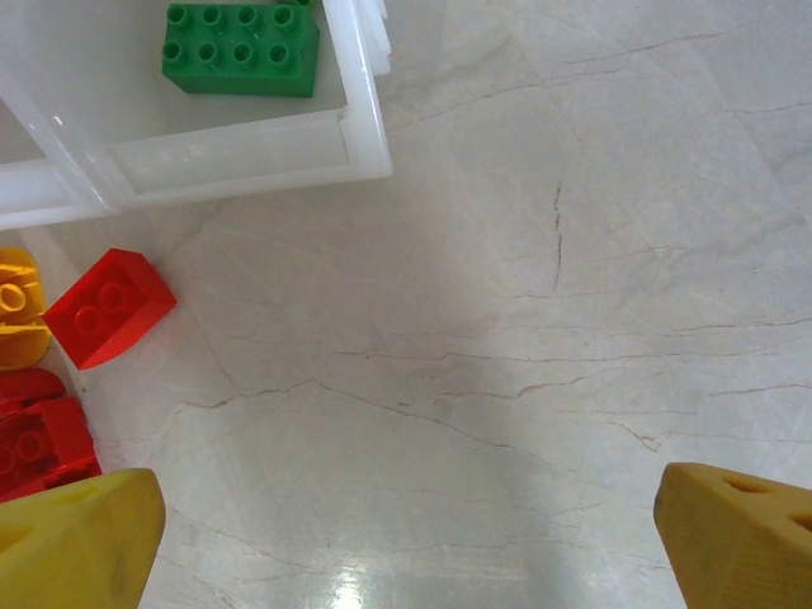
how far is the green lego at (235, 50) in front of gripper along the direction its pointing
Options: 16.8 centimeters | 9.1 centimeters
16.8 centimeters

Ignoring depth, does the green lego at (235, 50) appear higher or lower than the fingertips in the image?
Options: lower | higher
higher

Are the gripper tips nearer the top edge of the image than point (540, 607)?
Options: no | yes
yes

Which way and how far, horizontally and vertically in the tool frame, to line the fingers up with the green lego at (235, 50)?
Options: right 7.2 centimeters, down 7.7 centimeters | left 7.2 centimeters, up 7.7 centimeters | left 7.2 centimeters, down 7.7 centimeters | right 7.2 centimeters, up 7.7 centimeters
left 7.2 centimeters, up 7.7 centimeters

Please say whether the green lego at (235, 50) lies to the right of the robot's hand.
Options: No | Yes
No

